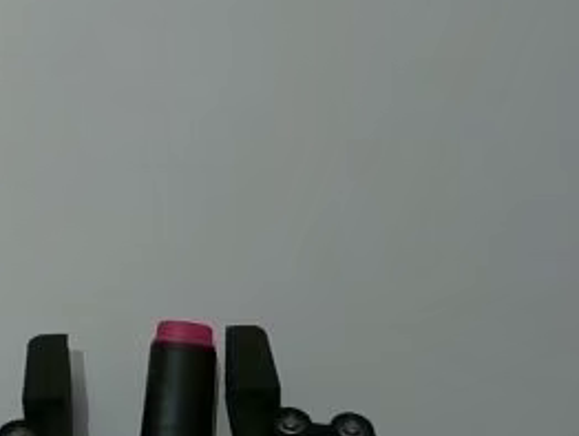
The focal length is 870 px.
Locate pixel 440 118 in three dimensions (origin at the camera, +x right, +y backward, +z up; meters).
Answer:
(0.039, -0.237, 0.027)

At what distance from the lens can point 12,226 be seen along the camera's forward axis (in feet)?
0.683

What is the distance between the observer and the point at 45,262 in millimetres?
206

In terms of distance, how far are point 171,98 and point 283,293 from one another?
0.059 m

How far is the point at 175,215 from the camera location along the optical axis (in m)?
0.216

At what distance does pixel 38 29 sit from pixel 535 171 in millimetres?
136

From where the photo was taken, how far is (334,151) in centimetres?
22.9

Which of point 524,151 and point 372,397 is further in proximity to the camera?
point 524,151

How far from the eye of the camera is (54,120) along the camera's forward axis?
22.0 cm

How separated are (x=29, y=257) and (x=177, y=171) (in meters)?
0.043

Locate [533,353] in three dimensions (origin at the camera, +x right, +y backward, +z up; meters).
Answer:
(0.056, -0.222, -0.031)

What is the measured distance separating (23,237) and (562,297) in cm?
13.1

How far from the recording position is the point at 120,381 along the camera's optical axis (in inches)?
7.77

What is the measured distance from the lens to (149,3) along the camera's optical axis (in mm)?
238

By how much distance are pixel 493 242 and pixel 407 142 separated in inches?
1.26

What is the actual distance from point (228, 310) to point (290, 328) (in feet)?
0.048

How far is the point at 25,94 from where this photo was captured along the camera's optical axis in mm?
222

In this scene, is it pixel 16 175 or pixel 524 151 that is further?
pixel 524 151

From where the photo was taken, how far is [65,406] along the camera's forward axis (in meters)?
0.155

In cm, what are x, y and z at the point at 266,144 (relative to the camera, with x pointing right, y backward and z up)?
(-0.6, -22.7, 1.9)
